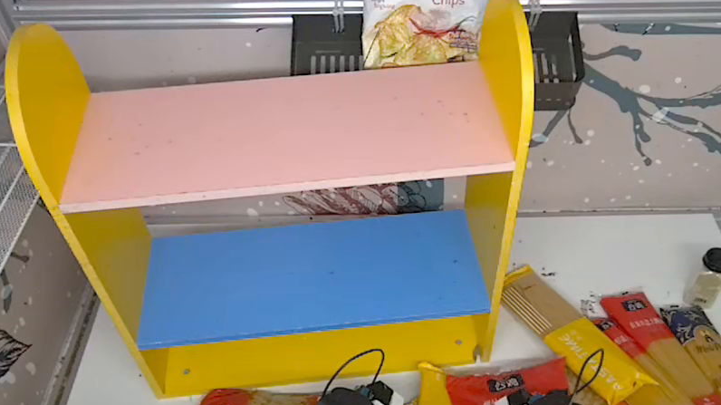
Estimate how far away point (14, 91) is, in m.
0.628
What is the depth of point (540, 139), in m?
1.168
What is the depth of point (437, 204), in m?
1.264
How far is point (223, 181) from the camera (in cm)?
71.2
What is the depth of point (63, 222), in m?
0.706
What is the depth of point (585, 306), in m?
1.104
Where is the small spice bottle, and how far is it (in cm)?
(707, 282), 104.9 cm
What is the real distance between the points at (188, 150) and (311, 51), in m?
0.313
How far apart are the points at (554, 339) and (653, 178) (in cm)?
42.7
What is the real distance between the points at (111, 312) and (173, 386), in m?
0.215
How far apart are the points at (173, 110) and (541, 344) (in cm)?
62.6
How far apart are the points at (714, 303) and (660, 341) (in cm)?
14.8
